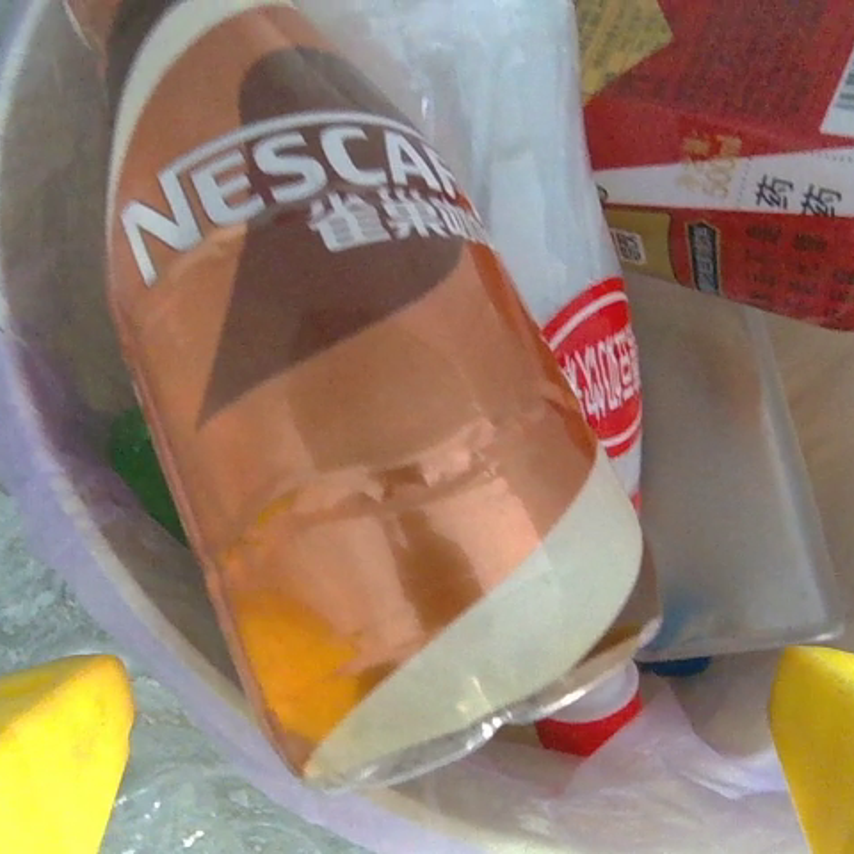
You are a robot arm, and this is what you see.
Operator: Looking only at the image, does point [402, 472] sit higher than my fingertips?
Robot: yes
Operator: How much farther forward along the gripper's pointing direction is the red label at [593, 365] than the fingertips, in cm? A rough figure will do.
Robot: about 6cm
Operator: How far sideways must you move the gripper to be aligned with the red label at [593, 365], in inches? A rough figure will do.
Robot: right 1in
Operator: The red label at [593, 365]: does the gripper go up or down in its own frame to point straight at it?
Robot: up
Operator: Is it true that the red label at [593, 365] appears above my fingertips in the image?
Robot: yes
